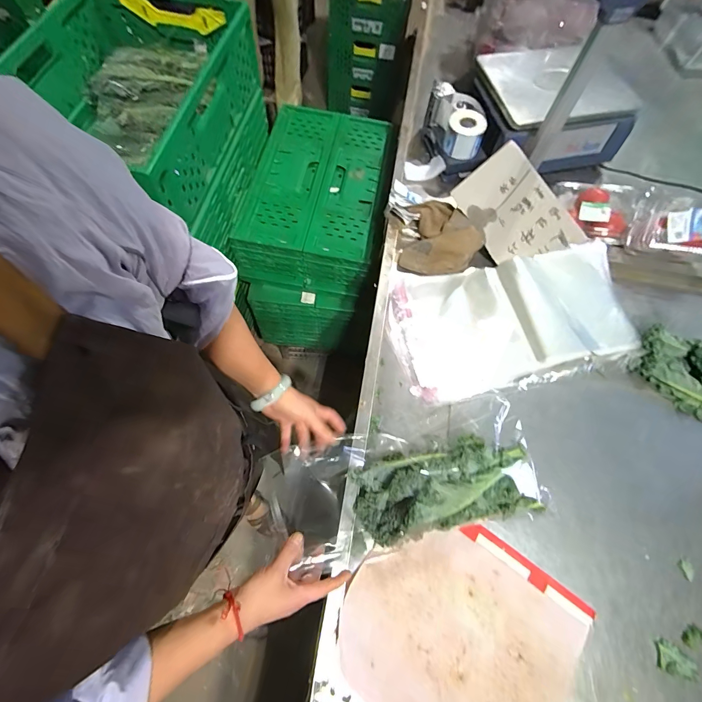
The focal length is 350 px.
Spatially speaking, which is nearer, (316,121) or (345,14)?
(316,121)

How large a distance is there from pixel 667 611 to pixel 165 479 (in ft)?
2.489

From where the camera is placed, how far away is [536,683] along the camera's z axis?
19.30 inches

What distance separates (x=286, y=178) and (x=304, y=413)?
0.786 meters

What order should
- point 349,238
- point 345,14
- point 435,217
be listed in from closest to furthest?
point 435,217 < point 349,238 < point 345,14

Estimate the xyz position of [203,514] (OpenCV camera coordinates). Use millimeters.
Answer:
(-144, 160, 332)

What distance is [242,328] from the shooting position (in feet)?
1.587

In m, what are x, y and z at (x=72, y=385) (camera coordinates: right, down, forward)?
(-0.159, 0.020, 0.195)

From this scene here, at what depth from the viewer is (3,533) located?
0.163m

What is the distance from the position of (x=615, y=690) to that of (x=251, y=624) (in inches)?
21.30

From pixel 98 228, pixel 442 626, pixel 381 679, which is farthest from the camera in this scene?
pixel 442 626

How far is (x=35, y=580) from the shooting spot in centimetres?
18.1

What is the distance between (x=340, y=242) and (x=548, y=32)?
2.665 feet

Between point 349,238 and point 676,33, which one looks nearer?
point 349,238

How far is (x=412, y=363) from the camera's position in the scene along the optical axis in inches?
26.99

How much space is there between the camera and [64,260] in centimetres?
18.4

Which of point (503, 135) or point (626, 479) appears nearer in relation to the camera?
point (626, 479)

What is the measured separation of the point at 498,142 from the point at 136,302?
88.0 centimetres

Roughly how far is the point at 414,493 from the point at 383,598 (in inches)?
6.52

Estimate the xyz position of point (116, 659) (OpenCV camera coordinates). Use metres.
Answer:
(-0.225, 0.297, 0.321)

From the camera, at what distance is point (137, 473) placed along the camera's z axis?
238 mm

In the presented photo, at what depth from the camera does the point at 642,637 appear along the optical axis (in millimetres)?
520

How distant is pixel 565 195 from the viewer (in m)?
0.832
